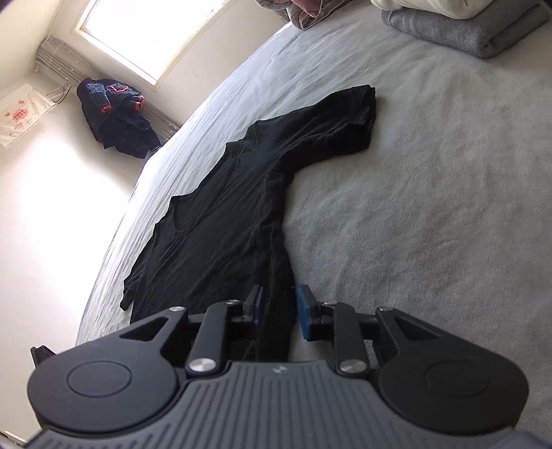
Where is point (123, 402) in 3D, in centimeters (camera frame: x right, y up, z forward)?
(-3.4, -3.8, 3.9)

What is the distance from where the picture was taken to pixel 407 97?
182mm

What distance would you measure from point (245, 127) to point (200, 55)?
2.272 m

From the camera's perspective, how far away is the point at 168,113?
2437mm

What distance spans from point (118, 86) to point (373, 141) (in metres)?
2.827

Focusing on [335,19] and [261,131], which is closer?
[261,131]

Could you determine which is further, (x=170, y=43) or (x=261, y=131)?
(x=170, y=43)

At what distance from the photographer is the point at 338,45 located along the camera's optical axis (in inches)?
13.40

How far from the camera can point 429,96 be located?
16.3 centimetres

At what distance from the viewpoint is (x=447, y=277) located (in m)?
0.102

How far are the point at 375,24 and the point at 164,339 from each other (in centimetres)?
47.2

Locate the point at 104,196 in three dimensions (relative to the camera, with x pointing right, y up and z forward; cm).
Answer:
(-163.2, 31.1, 198.7)

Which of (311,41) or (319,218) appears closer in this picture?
(319,218)

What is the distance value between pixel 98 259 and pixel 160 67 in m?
2.015

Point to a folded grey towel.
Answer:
(479, 33)

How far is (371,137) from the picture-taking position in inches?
7.57

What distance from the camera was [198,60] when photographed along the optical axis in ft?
6.694

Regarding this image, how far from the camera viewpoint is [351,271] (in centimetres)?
14.4
